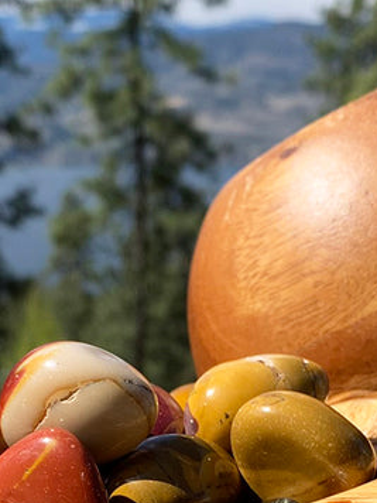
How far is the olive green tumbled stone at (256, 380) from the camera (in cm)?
28.6
